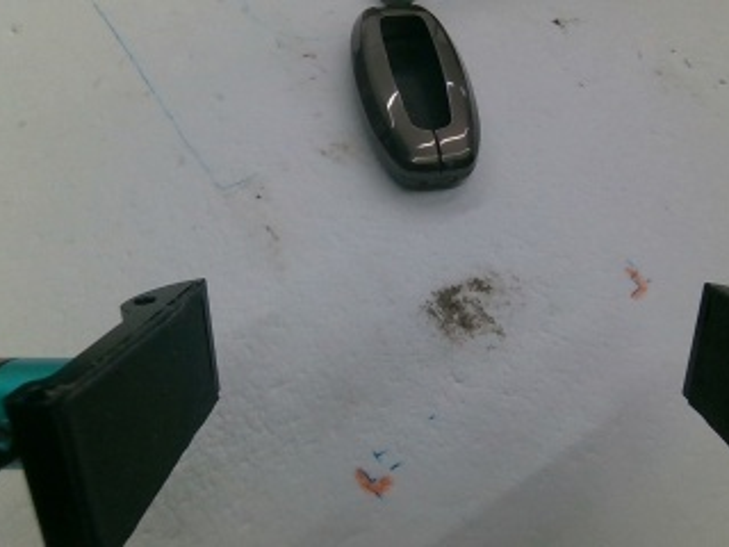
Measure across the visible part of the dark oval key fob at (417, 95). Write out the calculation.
Actual size ~ 3.8 cm
Edges: (364, 111), (467, 81)
Apparent size = sqrt((467 - 364)**2 + (111 - 81)**2) = 107 px
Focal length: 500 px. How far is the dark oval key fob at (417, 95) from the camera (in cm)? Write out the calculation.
Distance = focal length * actual size / apparent size = 500 * 3.8 / 107 = 17.8 cm
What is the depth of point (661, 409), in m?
0.13
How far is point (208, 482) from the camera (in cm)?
11.8
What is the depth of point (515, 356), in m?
0.14
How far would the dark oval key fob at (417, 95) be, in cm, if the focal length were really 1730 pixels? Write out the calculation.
Distance = focal length * actual size / apparent size = 1730 * 3.8 / 107 = 61.4 cm
